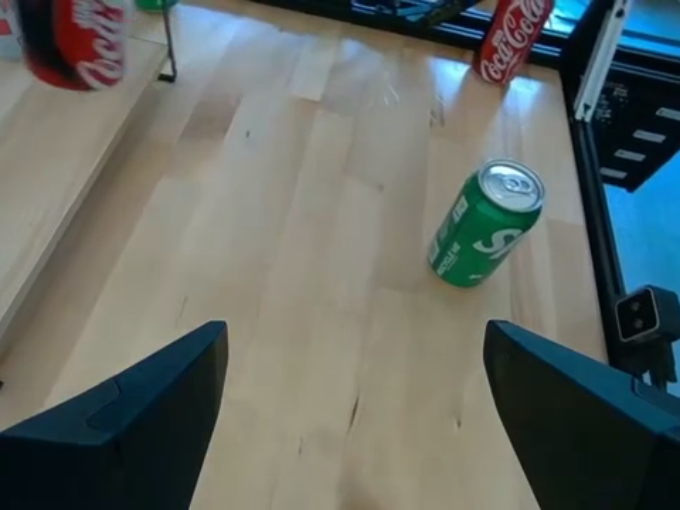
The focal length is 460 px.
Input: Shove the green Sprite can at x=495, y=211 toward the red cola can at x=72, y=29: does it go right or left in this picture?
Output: Left.
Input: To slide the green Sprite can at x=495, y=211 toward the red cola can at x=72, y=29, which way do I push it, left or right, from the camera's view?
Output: Left.
